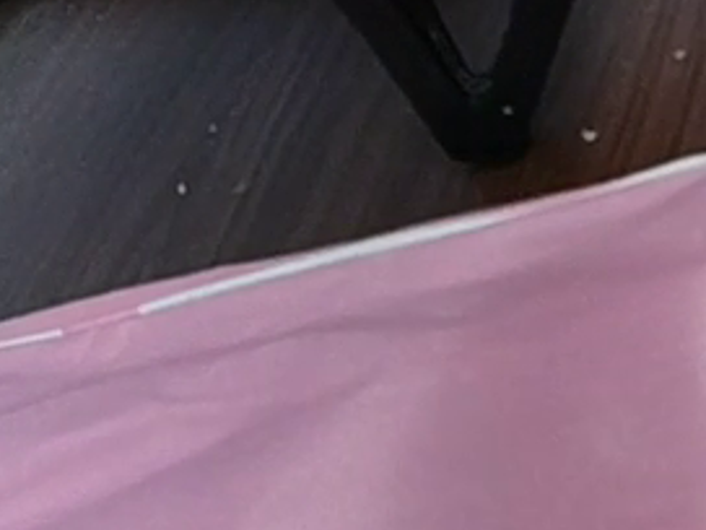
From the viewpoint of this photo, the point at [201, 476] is 15cm away.
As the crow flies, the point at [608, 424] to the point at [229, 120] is 17cm.
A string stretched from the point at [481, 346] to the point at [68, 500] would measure 9cm.
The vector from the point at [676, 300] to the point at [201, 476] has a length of 9cm.
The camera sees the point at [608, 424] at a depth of 11cm.
